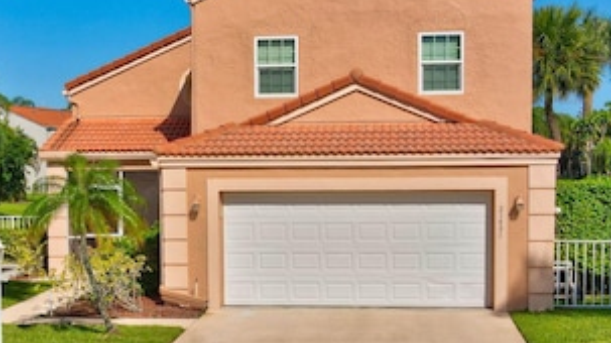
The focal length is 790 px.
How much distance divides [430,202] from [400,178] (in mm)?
760

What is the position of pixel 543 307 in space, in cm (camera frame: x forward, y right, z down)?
(1424, 426, 245)

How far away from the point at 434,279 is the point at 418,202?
1.45 m

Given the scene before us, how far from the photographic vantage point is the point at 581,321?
13155 millimetres

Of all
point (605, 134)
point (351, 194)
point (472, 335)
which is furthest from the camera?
point (605, 134)

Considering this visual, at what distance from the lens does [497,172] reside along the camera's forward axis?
46.9 feet

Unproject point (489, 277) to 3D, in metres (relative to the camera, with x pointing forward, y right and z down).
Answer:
(14.50, 3.34, 1.94)

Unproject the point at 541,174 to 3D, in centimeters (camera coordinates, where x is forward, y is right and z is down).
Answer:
(1418, 417, 6)

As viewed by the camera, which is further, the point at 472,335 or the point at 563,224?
the point at 563,224

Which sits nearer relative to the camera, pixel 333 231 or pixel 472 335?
pixel 472 335

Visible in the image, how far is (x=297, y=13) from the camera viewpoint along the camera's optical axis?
1679cm

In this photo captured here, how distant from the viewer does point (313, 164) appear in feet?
47.6

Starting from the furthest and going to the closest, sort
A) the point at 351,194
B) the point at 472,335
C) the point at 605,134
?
the point at 605,134 > the point at 351,194 > the point at 472,335

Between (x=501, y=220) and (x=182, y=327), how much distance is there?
19.4ft

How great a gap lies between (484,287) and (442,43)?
5231 millimetres

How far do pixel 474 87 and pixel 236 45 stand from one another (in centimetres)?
502

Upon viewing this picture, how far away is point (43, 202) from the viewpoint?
13.0 meters

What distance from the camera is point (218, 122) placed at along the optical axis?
662 inches

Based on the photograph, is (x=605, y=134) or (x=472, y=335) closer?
(x=472, y=335)

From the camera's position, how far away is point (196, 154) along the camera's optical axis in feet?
48.1

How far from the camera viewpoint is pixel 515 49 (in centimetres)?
1639

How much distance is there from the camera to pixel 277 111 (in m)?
15.9

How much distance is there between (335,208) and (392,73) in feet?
11.7
